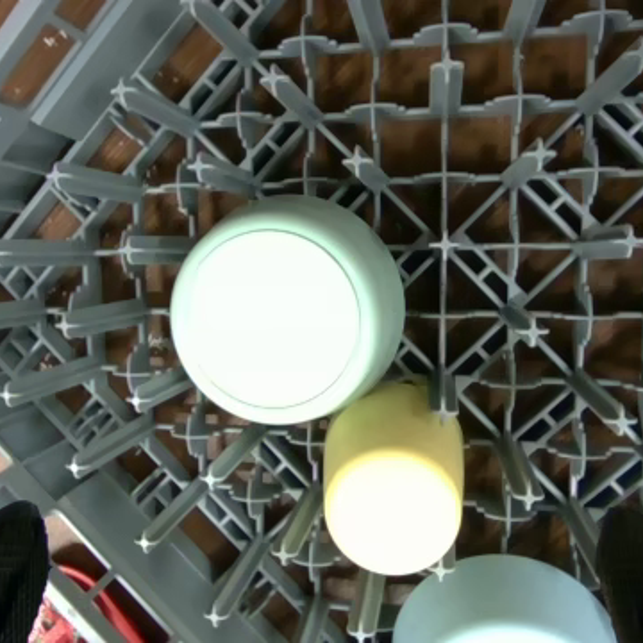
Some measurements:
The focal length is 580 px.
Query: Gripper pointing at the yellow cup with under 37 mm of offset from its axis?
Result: no
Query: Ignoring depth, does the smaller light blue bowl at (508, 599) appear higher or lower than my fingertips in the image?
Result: lower
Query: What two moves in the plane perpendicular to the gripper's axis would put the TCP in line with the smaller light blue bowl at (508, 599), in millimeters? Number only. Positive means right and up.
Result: (90, -167)
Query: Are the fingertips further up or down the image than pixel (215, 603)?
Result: up
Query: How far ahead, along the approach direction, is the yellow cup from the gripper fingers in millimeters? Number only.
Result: 126
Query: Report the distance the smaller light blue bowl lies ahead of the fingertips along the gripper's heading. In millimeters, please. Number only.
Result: 126
